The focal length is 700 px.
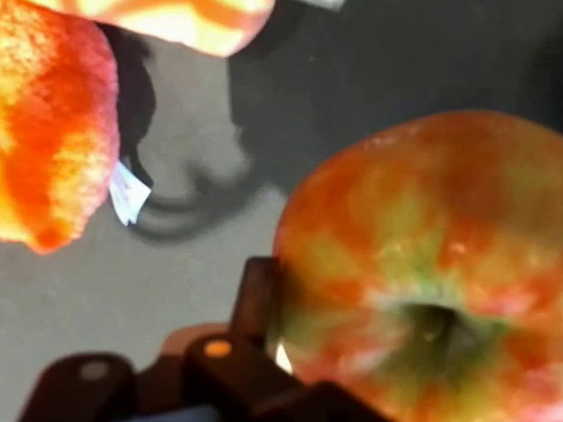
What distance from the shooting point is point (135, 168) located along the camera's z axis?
0.275m

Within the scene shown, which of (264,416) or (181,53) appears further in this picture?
(181,53)

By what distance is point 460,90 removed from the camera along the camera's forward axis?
23.8cm

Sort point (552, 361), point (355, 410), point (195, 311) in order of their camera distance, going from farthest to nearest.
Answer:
point (195, 311) > point (552, 361) > point (355, 410)

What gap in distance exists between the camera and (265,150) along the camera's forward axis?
26.1 cm

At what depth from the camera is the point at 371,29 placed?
23.5cm

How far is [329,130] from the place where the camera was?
0.253 metres

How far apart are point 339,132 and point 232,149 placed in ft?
0.134

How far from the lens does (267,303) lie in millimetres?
133

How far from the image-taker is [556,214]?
0.131 meters

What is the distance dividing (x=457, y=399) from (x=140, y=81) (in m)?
0.170

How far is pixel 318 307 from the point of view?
14.4 centimetres

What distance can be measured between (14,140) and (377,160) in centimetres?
10.9

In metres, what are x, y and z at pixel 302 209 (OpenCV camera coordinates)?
(0.005, 0.000, 0.153)

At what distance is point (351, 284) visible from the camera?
0.460ft

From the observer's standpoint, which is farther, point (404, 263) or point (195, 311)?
point (195, 311)

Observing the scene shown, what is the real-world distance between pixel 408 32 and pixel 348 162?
0.102 m

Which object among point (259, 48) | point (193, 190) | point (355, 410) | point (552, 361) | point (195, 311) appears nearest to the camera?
point (355, 410)

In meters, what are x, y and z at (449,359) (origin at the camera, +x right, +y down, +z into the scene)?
(0.035, 0.031, 0.144)

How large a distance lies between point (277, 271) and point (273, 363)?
0.037 metres

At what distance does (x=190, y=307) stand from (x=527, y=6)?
177 mm

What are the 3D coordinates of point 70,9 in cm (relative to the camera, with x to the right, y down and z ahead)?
(-6.3, -6.1, 21.6)

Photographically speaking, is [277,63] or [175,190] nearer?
[277,63]
